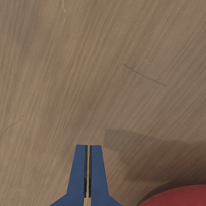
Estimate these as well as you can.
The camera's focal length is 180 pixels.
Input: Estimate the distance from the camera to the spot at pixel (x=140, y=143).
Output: 124 mm or so.
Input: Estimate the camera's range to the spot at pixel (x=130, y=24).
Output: The camera is 83 mm from the spot at pixel (x=130, y=24).
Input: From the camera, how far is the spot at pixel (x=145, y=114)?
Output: It's roughly 111 mm from the lens.
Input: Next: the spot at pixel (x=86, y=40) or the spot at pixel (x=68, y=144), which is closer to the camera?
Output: Going with the spot at pixel (x=86, y=40).
